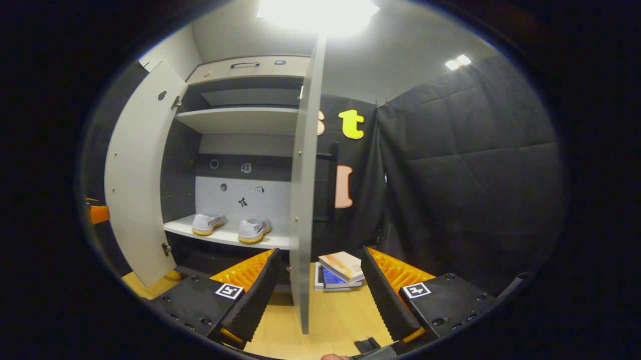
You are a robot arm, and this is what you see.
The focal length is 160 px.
Along the camera's viewing axis, the spot at pixel [384, 210] is 1067 millimetres out.
The front-to-back separation from the spot at pixel [422, 276] back to the spot at pixel [270, 255] is 50 millimetres.
Of the spot at pixel [209, 151] and the spot at pixel [352, 148], the one nearer the lens is the spot at pixel [209, 151].
